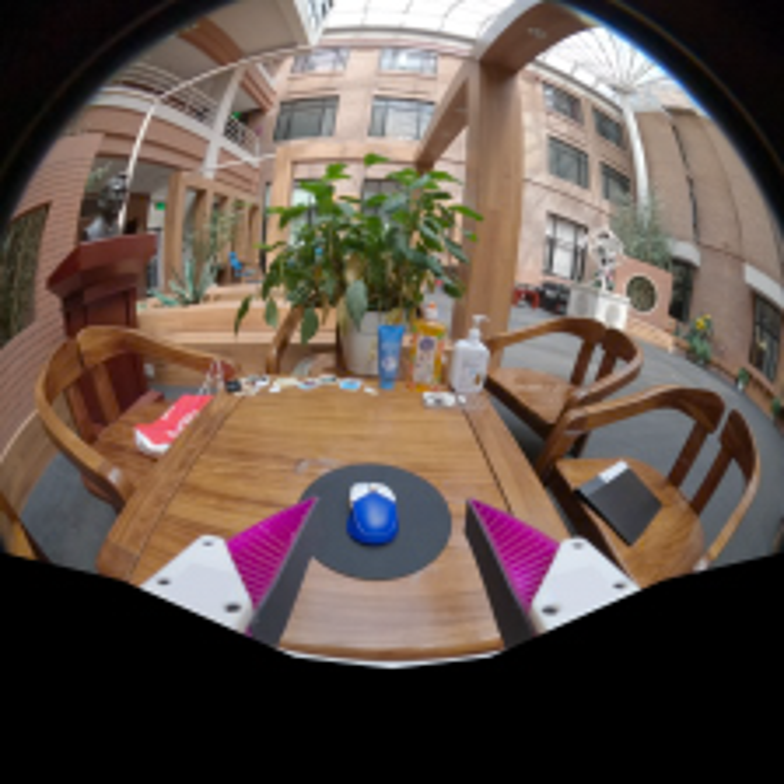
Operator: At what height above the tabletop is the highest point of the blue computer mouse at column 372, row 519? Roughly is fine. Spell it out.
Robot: forty-two millimetres
